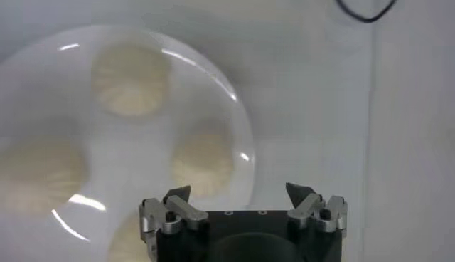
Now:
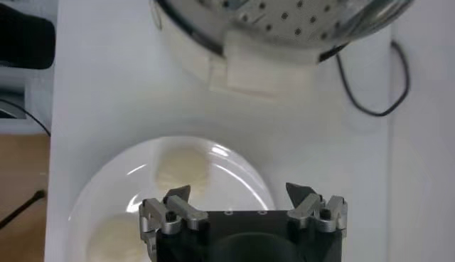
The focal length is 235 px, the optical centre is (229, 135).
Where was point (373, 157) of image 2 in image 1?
[356, 80]
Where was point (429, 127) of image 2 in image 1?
[410, 52]
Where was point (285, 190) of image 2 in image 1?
[262, 112]
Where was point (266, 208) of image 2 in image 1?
[240, 128]
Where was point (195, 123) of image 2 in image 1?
[148, 19]
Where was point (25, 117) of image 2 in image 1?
out of view
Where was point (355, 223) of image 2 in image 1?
[336, 153]
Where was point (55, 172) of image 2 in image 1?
out of view
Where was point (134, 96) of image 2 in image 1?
out of view
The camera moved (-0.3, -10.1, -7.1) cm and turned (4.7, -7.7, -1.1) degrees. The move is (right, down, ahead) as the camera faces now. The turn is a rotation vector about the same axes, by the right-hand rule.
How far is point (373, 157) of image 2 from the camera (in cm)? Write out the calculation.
In image 1: (356, 80)
Lens distortion: small
Without the rotation = (356, 80) rotated by (-4.7, 7.7, 1.1) degrees = (399, 99)
Parallax in y = 99 - 157 = -58 px
Pixels from centre = 99 - 135 = -36 px
Depth = (focal length × move down - pixels from centre × move ahead) / parallax = (235 × (-10.1) - (-36) × (-7.1)) / (-58) = (-2373.5 - 255.6) / (-58) = -2629.1 / (-58) = 45.3 cm
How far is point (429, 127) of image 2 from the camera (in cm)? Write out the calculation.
In image 1: (410, 52)
Lens distortion: small
Without the rotation = (410, 52) rotated by (-4.7, 7.7, 1.1) degrees = (462, 68)
Parallax in y = 68 - 127 = -59 px
Pixels from centre = 68 - 135 = -67 px
Depth = (focal length × move down - pixels from centre × move ahead) / parallax = (235 × (-10.1) - (-67) × (-7.1)) / (-59) = (-2373.5 - 475.7) / (-59) = -2849.2 / (-59) = 48.3 cm
